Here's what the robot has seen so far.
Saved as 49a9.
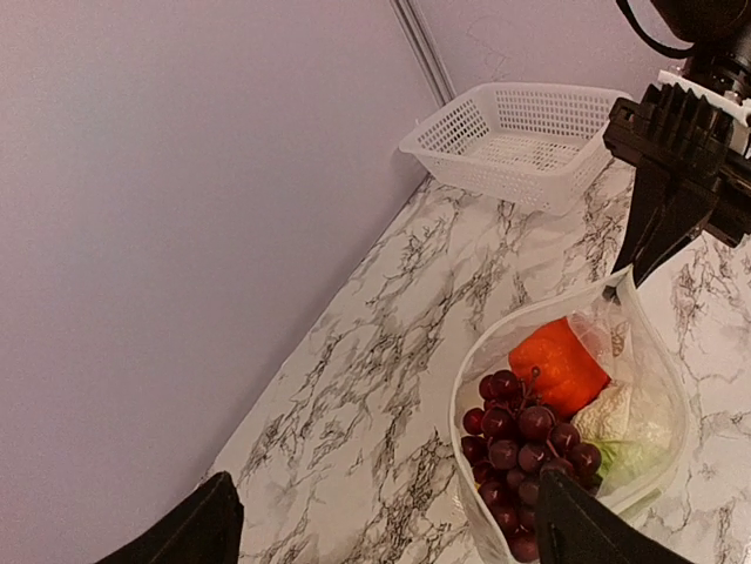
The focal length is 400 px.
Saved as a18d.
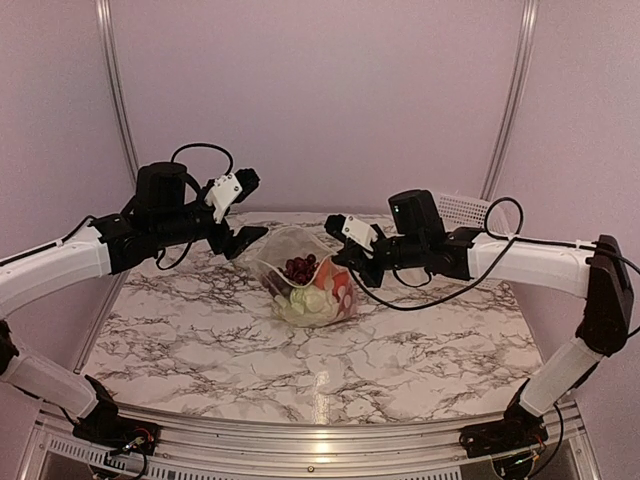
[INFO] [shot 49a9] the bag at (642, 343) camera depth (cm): 19.0
